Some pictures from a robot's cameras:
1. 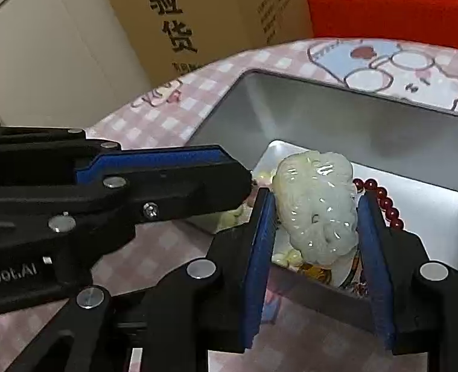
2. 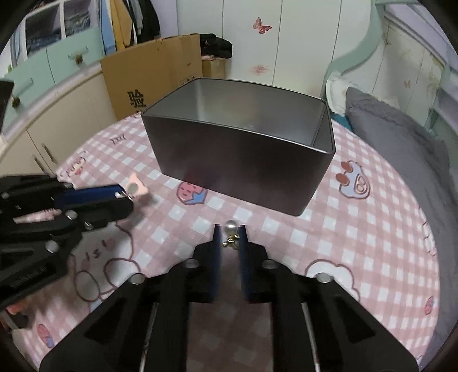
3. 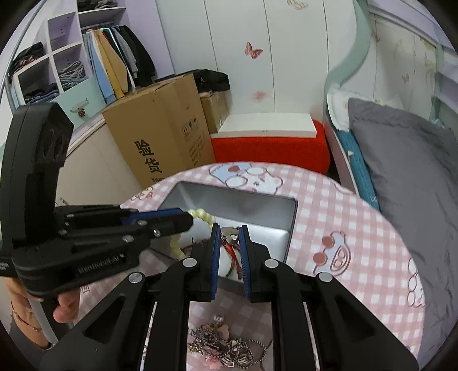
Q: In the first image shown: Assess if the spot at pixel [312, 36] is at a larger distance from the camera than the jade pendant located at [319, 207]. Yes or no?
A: Yes.
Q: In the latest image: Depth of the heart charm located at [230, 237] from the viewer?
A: I'd say 12.1 centimetres.
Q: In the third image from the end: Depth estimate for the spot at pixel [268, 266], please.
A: 10.0 centimetres, roughly.
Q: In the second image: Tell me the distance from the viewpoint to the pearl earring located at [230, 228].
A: Around 12.5 centimetres.
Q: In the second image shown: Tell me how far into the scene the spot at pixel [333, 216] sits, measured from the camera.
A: 13.4 centimetres.
